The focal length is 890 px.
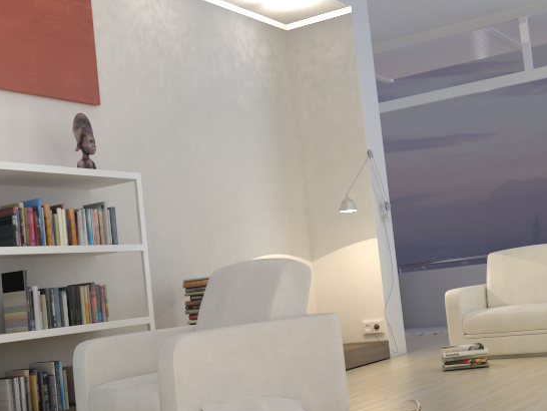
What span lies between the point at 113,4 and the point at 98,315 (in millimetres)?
2399

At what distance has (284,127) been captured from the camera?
8280mm

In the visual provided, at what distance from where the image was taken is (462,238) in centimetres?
1467

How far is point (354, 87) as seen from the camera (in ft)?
26.8

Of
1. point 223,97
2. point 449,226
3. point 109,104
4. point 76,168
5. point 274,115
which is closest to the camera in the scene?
point 76,168

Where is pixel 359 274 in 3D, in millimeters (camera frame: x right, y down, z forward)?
(784, 627, 8079)

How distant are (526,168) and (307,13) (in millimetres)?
7831

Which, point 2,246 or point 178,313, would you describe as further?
point 178,313

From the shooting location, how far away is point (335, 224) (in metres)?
8.23

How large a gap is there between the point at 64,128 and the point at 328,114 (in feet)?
9.94

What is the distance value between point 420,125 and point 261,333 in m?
11.6

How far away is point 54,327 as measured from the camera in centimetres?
512

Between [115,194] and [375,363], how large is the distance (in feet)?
9.08

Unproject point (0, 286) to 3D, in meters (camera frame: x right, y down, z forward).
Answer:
(-1.61, 0.48, 5.34)

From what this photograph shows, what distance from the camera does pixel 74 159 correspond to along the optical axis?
599cm

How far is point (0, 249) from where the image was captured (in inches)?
189

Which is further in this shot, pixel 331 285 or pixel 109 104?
pixel 331 285

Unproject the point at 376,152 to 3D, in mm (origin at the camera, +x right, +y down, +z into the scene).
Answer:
(954, -488, 8219)

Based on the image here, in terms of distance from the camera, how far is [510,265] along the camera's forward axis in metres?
7.36

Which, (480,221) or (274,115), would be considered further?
(480,221)

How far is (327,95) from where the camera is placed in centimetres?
831

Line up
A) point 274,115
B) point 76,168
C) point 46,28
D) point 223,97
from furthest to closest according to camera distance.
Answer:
point 274,115, point 223,97, point 46,28, point 76,168

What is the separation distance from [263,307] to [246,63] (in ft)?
14.3
